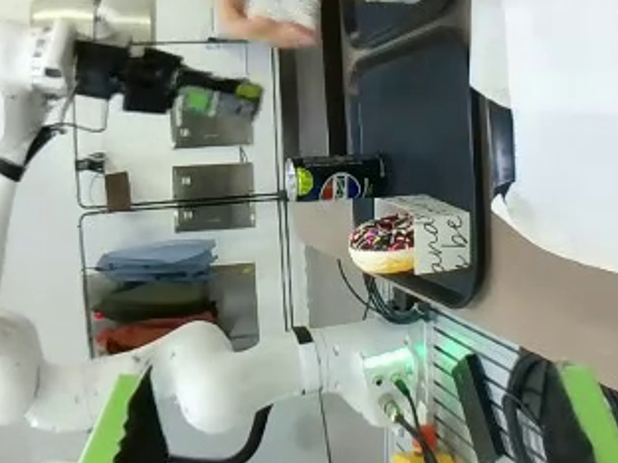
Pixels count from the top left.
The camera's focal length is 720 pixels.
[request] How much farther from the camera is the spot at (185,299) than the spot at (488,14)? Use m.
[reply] 3.83 metres
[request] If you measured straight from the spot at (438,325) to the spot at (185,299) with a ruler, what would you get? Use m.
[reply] 3.41 metres
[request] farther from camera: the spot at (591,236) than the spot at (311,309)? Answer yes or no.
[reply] No
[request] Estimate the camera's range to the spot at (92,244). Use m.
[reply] 4.23 metres
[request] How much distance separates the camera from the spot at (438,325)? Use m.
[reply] 1.09 metres
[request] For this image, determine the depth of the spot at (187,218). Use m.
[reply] 4.35 metres
